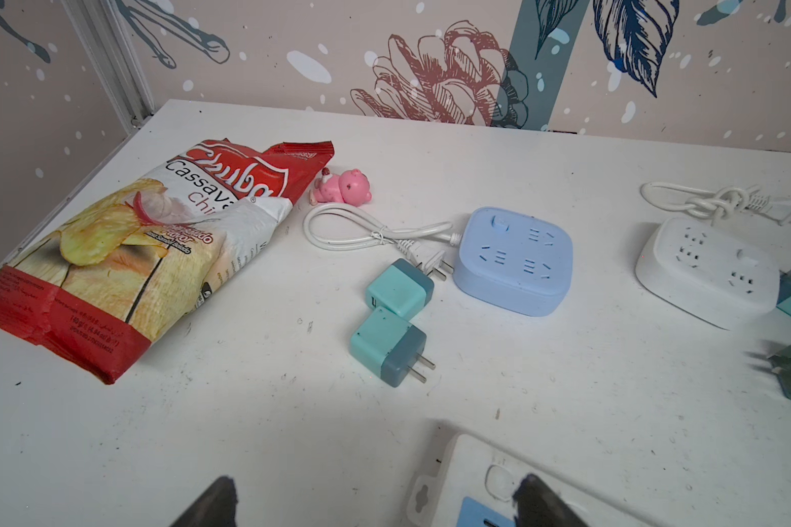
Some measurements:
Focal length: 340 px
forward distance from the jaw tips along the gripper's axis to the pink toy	31.3 cm
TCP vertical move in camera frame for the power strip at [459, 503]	down
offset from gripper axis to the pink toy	left by 3.5 cm, up by 2.0 cm
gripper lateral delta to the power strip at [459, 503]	right by 4.8 cm
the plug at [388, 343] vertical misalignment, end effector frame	down by 5.2 cm
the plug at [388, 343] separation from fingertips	15.6 cm
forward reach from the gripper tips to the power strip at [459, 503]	5.8 cm
